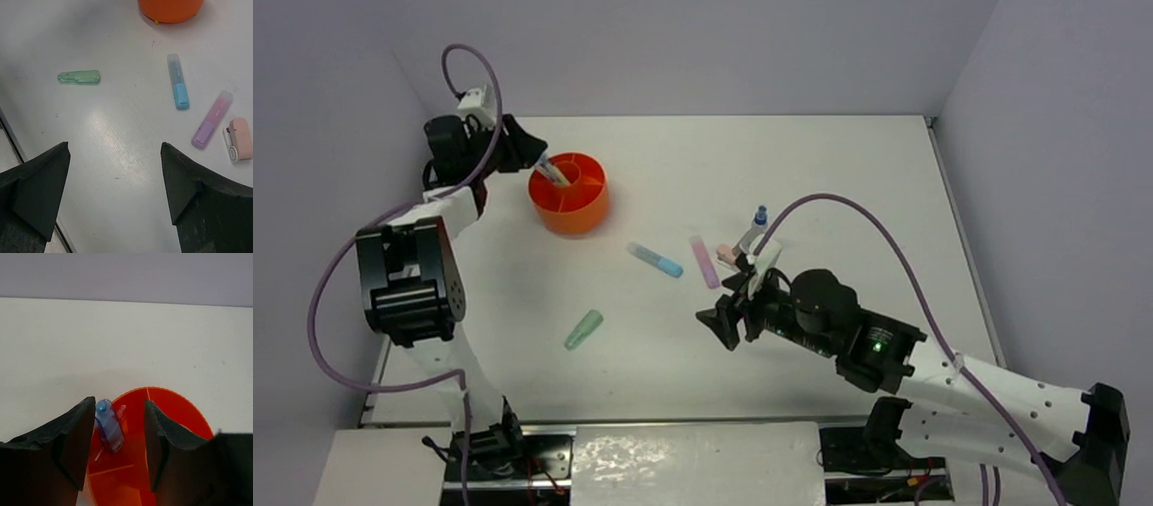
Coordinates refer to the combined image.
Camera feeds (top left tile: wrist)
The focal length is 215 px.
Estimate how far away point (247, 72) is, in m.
0.41
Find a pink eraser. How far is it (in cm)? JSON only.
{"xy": [240, 138], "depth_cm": 32.3}
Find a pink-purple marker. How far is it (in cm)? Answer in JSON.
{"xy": [211, 127], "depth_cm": 35.5}
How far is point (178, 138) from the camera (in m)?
0.37
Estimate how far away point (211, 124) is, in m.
0.36
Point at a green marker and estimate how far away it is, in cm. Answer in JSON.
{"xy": [78, 77], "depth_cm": 42.7}
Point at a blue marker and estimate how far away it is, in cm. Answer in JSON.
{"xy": [178, 89], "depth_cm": 38.8}
